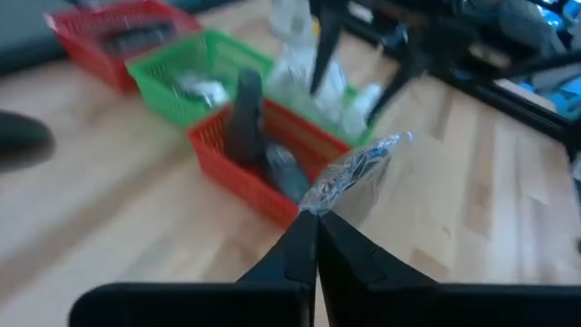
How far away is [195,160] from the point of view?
33.5cm

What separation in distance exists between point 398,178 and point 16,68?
484 mm

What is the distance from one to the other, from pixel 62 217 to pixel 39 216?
1.7 centimetres

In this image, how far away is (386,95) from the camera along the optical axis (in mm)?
192

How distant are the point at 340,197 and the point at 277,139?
259 mm

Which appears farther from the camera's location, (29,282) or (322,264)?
(29,282)

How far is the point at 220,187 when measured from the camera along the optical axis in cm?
31.9

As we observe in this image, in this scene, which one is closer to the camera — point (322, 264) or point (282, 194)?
point (322, 264)

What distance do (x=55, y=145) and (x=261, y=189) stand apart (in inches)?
8.67

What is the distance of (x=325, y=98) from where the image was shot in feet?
1.210

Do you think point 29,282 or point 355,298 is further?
point 29,282

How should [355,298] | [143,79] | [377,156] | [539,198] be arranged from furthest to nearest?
[539,198] > [143,79] > [377,156] > [355,298]

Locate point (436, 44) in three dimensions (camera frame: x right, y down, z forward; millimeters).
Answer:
(89, -72, 180)

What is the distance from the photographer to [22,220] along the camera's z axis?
0.248 meters

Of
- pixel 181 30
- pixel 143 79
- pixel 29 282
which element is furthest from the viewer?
pixel 181 30

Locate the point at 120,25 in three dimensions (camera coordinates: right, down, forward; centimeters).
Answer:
(-23.5, -19.1, 41.1)

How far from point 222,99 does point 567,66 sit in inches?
23.49

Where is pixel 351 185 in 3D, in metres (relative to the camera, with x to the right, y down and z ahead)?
(0.024, 0.008, 0.116)

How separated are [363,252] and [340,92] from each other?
32.9cm

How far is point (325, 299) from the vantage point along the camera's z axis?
9.0cm

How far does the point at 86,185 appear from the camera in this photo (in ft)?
0.929

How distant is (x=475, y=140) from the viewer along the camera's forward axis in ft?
1.680

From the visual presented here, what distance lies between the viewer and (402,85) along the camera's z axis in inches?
7.46
